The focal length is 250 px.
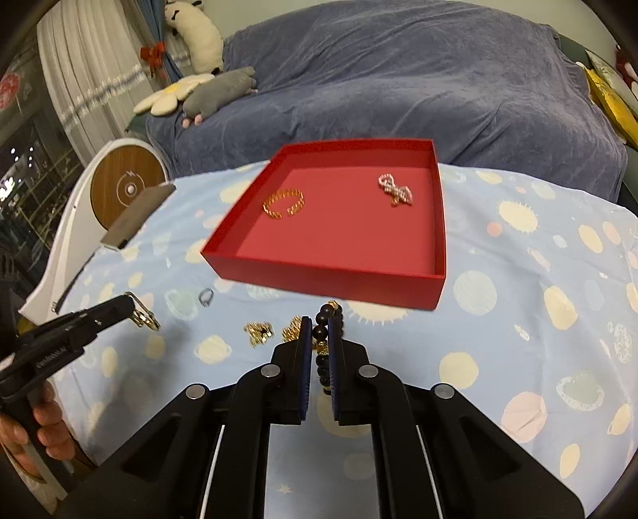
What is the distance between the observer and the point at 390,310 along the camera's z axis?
0.686ft

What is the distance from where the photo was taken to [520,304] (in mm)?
174

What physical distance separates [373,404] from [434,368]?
0.13 metres

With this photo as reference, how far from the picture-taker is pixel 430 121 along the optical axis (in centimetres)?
61.3

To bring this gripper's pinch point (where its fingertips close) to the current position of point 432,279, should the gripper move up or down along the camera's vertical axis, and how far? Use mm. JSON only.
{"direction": "up", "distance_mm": 22}

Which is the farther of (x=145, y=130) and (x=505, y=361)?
(x=145, y=130)

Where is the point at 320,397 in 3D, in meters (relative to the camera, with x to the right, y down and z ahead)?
(0.001, 0.109, 0.172)

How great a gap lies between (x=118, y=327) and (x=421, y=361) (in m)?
0.39

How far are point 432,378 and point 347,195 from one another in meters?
0.25

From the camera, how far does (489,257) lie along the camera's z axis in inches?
8.45

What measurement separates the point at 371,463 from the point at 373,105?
0.84m

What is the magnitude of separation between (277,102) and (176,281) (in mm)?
835

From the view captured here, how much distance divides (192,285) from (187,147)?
1016 mm

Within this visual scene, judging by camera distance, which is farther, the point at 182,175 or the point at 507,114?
the point at 182,175

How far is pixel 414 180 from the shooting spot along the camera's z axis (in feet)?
1.04

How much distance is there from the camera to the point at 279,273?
223mm

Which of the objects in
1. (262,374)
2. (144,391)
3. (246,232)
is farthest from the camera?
(246,232)

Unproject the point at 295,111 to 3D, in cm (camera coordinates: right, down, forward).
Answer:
(-8.4, -52.6, 76.2)

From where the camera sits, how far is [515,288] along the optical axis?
184 millimetres

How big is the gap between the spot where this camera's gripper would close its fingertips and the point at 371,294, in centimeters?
8.7

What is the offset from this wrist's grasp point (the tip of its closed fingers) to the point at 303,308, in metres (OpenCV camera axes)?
(-0.016, 0.011, 0.101)

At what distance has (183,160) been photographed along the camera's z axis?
40.25 inches

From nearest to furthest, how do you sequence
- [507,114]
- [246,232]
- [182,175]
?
[246,232] < [507,114] < [182,175]

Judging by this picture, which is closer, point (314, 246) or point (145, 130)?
point (314, 246)

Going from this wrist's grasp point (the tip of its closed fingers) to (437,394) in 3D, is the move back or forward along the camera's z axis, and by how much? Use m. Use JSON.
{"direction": "back", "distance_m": 0.067}

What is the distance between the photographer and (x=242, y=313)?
24.0 cm

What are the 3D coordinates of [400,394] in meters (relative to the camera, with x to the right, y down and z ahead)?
(0.025, 0.042, 0.065)
